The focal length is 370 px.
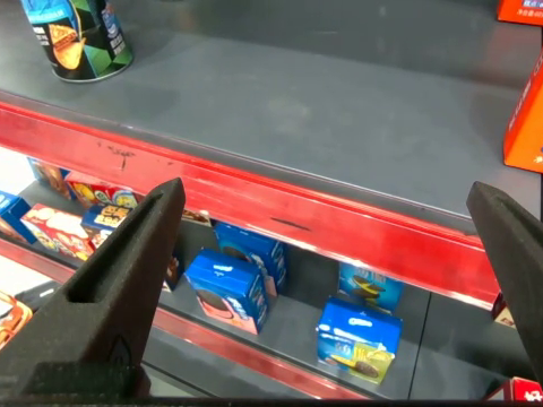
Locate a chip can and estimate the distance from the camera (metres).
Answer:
(77,33), 0.286 metres

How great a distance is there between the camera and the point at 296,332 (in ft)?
1.79

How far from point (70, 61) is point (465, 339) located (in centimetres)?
56.9

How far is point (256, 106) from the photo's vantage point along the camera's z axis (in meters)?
0.27

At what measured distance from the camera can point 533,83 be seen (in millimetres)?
170

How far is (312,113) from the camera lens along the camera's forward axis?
0.25 m

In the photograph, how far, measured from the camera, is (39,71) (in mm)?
333

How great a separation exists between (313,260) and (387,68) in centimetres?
39.3

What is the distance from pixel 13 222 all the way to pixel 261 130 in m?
0.64

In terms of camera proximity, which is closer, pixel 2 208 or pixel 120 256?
pixel 120 256

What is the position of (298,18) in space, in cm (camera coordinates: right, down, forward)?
(2.5, -17.5, 34.9)

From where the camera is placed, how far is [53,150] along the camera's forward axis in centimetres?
30.7

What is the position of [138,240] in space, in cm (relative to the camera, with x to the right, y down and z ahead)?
(-3.1, 0.9, 9.1)

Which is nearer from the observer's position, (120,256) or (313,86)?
(120,256)

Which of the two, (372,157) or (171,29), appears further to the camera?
(171,29)

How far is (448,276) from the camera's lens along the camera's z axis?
0.627ft

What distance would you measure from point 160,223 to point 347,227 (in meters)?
0.13

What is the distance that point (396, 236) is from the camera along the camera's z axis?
19.5 centimetres
